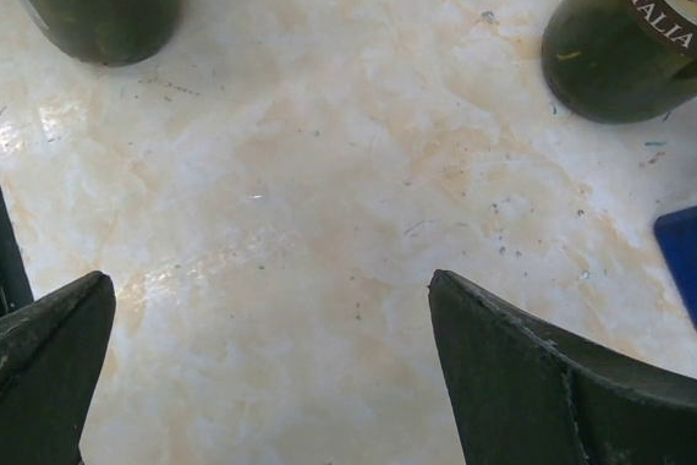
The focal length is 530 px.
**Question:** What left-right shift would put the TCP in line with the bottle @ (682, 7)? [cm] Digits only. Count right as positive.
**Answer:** +13.9

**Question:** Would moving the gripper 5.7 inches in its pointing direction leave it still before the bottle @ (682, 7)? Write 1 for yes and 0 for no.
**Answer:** 0

